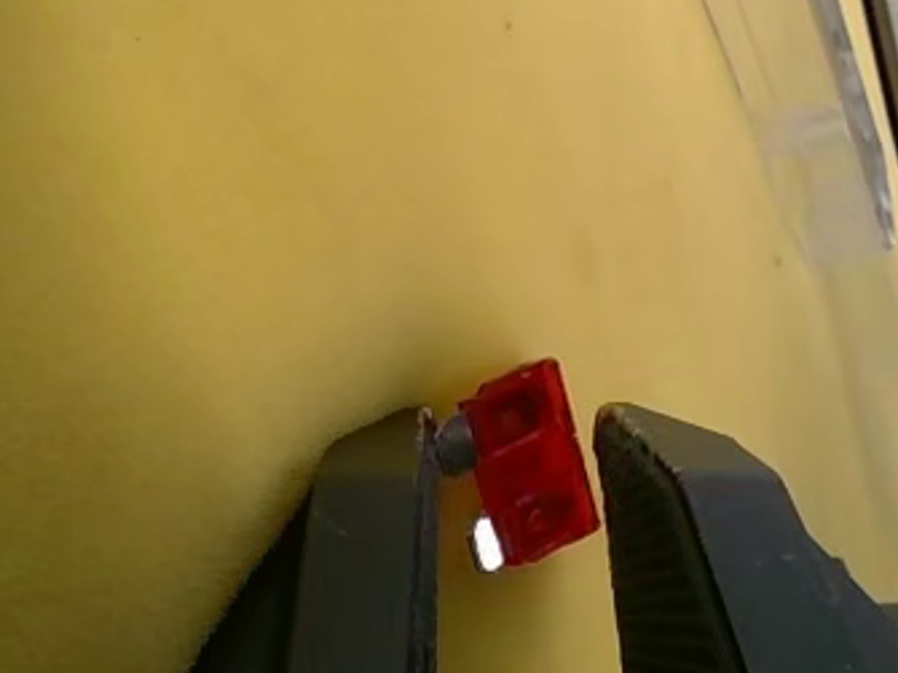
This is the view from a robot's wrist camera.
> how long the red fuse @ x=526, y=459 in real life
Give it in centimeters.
Approximately 1.7 centimeters
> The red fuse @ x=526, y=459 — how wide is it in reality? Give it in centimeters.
Approximately 1.0 centimeters
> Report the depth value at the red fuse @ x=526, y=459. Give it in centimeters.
Approximately 9.8 centimeters
